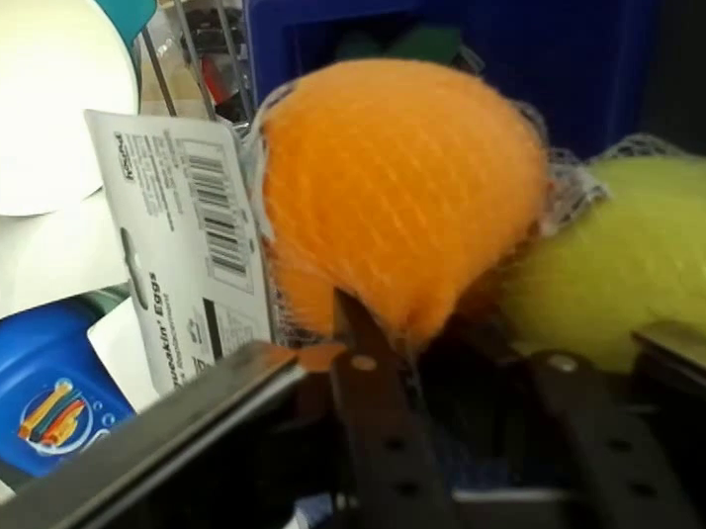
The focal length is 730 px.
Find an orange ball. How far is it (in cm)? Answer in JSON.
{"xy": [403, 191], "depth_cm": 14.2}
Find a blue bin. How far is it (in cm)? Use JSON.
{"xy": [549, 3], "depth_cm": 23.9}
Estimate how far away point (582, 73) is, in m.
0.247
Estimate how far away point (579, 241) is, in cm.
14.5
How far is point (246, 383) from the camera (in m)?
0.121
